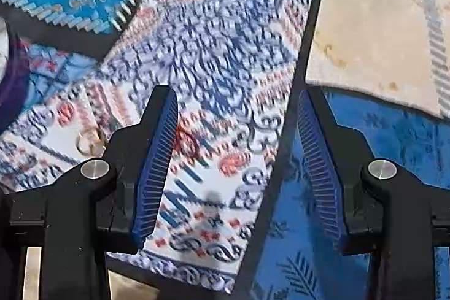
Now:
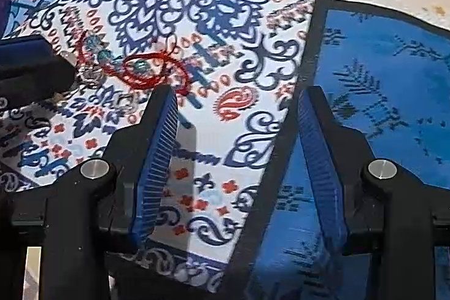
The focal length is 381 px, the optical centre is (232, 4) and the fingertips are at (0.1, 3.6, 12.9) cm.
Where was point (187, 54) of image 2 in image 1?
[195, 127]
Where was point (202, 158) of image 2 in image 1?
[212, 204]
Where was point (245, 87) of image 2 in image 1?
[241, 151]
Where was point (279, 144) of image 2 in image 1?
[268, 193]
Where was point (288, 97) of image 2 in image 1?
[272, 158]
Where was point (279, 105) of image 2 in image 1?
[266, 165]
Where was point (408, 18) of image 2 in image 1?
[366, 96]
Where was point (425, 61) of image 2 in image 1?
[377, 129]
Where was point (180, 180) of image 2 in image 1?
[197, 219]
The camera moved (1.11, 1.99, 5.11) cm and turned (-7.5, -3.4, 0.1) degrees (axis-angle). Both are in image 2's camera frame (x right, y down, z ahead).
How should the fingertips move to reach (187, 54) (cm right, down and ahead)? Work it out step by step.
Same point in image 1: (195, 127)
Lens distortion: small
With the camera's turn undone = (195, 127) rotated by (7.5, 3.4, -0.1) degrees = (219, 74)
Parallax in x = 219 - 187 = 32 px
Pixels from centre = 219 - 232 = -13 px
Depth = (focal length * move right - pixels from centre * move ahead) / parallax = (381 * 1.11 - (-13) * 5.11) / 32 = (422.91 - (-66.43)) / 32 = 489.34 / 32 = 15.3 cm
Right of the camera = (x - centre x) * depth / focal length = (187 - 232) * 15.3 / 381 = -1.8 cm
Down from the camera = (y - centre y) * depth / focal length = (54 - 4) * 15.3 / 381 = 2.0 cm
From the fingertips = (right, down, depth) - fingertips = (-1.8, 2.0, 15.3) - (0.1, 3.6, 12.9) = (-1.9, -1.6, 2.4) cm
Between the fingers? no
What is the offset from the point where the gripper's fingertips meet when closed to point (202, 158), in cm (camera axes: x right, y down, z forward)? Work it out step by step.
Same point in image 1: (212, 204)
Lens distortion: noticeable, but triangulation still works here
With the camera's turn undone = (212, 204) rotated by (7.5, 3.4, -0.1) degrees = (235, 144)
Parallax in x = 235 - 202 = 33 px
Pixels from centre = 235 - 232 = 3 px
Depth = (focal length * move right - pixels from centre * move ahead) / parallax = (381 * 1.11 - 3 * 5.11) / 33 = (422.91 - 15.33) / 33 = 407.58 / 33 = 12.4 cm
Right of the camera ~ -1.0 cm
Down from the camera ~ 5.3 cm
From the fingertips = (right, down, depth) - fingertips = (-1.0, 5.3, 12.4) - (0.1, 3.6, 12.9) = (-1.1, 1.7, -0.5) cm
Between the fingers? maybe
